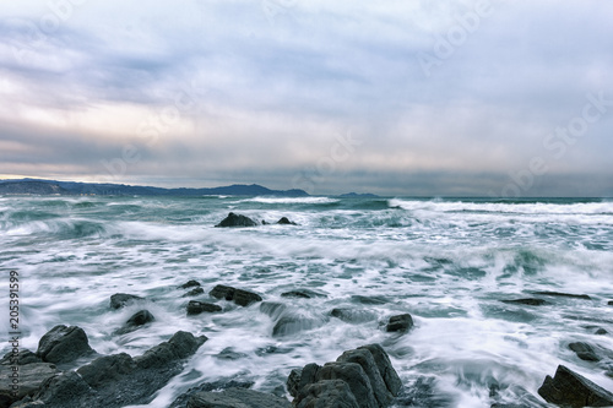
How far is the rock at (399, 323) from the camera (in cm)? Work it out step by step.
Opposite edges: (385, 326), (413, 322)
Physical size ~ 37.1 cm
Apparent size = sqrt((413 - 385)**2 + (326 - 322)**2) = 28 px
Focal length ~ 350 px
Depth = focal length * physical size / apparent size = 350 * 37.1 / 28 = 463.8 cm
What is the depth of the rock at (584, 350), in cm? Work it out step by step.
Opposite edges: (571, 342), (598, 361)
Physical size ~ 37.5 cm
Apparent size = sqrt((598 - 571)**2 + (361 - 342)**2) = 33 px
Depth = focal length * physical size / apparent size = 350 * 37.5 / 33 = 397.7 cm
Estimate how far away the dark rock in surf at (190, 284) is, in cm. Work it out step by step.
Opposite edges: (179, 287), (200, 284)
Physical size ~ 40.2 cm
Apparent size = sqrt((200 - 179)**2 + (287 - 284)**2) = 21 px
Depth = focal length * physical size / apparent size = 350 * 40.2 / 21 = 670.0 cm
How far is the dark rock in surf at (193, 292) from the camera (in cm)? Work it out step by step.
Opposite edges: (182, 296), (203, 289)
Physical size ~ 39.4 cm
Apparent size = sqrt((203 - 182)**2 + (296 - 289)**2) = 22 px
Depth = focal length * physical size / apparent size = 350 * 39.4 / 22 = 626.8 cm
